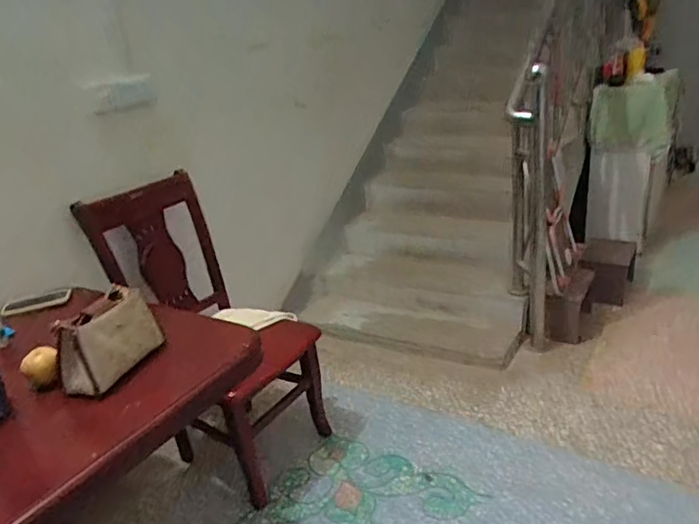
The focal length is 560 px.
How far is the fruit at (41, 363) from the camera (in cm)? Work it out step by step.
Edge pixels: (39, 346), (39, 387)
Actual size ≈ 7.9 cm
Size in pixels = 387 − 346 = 41 px
Depth = focal length × actual size / size in pixels = 560 × 7.9 / 41 = 107.9 cm
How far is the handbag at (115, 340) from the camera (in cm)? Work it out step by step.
Edge pixels: (60, 376), (154, 315)
Actual size ≈ 22.0 cm
Size in pixels = √((154 − 60)² + (376 − 315)²) = 112 px
Depth = focal length × actual size / size in pixels = 560 × 22.0 / 112 = 110.0 cm
